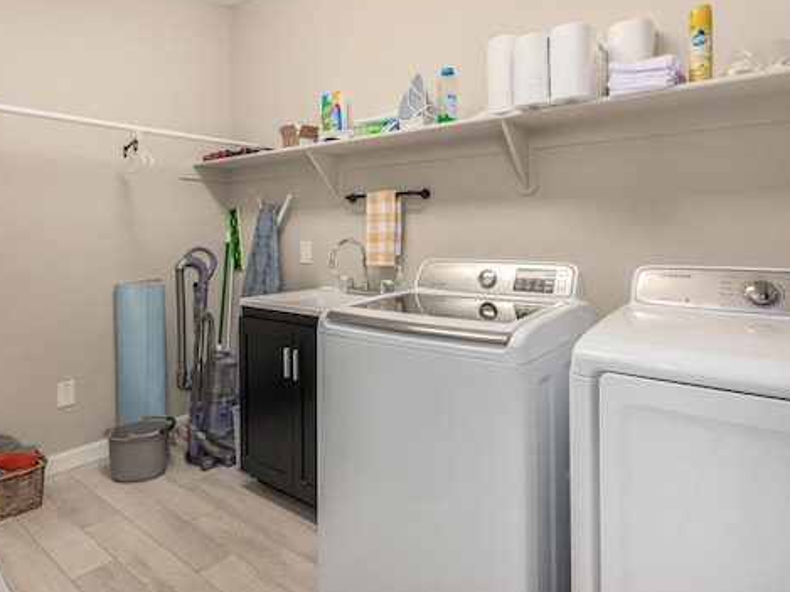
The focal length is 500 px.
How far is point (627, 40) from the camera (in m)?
1.617
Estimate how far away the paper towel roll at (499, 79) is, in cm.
172.6
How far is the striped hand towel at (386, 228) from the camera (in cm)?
238.5
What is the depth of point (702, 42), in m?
1.452
